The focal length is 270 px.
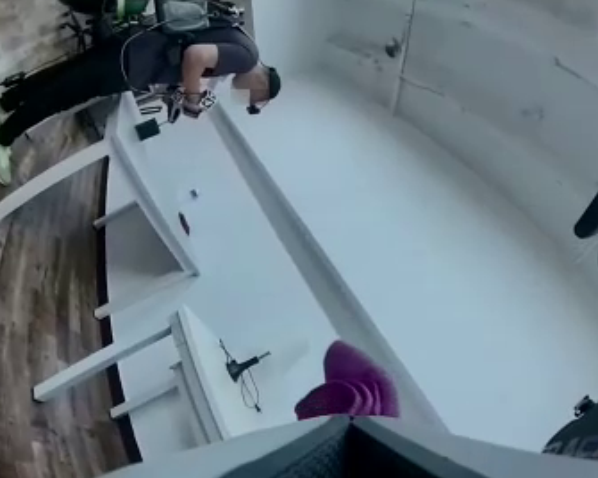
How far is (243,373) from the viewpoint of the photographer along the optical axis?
115.8 cm

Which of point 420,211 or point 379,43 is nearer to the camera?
point 420,211

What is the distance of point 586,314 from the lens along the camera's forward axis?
3.661 feet

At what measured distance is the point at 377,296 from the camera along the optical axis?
135.1cm

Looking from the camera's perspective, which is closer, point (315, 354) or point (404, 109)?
point (315, 354)

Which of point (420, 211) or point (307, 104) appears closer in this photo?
point (420, 211)

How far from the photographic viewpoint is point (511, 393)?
3.045 ft

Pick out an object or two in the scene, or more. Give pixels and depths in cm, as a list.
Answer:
- cloth (347,382): 17.3 cm

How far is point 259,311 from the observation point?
1.483 meters

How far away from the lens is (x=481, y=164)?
6.447 ft

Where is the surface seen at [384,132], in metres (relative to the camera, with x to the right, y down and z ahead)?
(0.778, -1.028, 2.447)

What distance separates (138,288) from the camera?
65.43 inches

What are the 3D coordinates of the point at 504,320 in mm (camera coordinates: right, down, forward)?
(1131, 421, 1184)

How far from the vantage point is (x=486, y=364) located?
1.045 metres

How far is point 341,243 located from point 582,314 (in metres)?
1.676

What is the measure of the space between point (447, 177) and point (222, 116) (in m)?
2.435

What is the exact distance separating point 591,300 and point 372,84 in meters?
2.954

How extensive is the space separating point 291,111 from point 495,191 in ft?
6.899
